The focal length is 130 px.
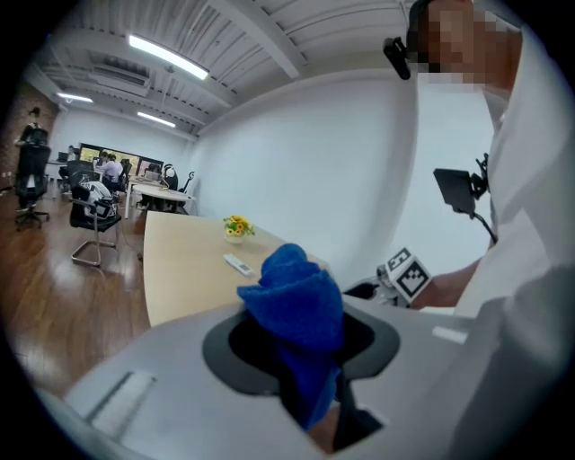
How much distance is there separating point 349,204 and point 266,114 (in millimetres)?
1637

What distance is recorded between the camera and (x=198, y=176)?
275.1cm

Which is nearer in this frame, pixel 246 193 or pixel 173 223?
pixel 173 223

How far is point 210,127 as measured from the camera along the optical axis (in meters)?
2.733

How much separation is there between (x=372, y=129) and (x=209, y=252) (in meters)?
1.315

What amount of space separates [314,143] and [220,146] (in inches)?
80.36

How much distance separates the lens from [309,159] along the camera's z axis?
1100 mm

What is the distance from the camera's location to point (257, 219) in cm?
143.8

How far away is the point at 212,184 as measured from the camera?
7.212 feet

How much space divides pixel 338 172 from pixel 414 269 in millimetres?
936

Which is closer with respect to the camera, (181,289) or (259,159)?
(181,289)

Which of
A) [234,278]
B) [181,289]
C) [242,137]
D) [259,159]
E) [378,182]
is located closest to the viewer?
[181,289]

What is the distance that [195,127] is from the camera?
11.288 feet

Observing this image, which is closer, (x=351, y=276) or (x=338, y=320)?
(x=338, y=320)

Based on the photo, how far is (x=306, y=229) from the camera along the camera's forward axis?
43.00 inches

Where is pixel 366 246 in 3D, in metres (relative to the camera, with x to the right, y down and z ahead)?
(0.501, 0.126, 0.825)

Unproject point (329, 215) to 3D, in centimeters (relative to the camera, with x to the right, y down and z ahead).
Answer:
(29.0, -9.3, 98.6)

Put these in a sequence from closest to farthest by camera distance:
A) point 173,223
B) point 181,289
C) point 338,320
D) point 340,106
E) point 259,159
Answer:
point 338,320
point 181,289
point 173,223
point 340,106
point 259,159

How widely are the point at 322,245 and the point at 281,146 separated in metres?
1.076

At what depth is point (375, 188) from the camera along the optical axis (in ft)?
2.618

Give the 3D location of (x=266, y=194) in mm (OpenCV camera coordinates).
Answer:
(-249, -346, 1375)

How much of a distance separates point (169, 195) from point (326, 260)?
1.982 metres

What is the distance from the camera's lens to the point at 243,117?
182.3cm
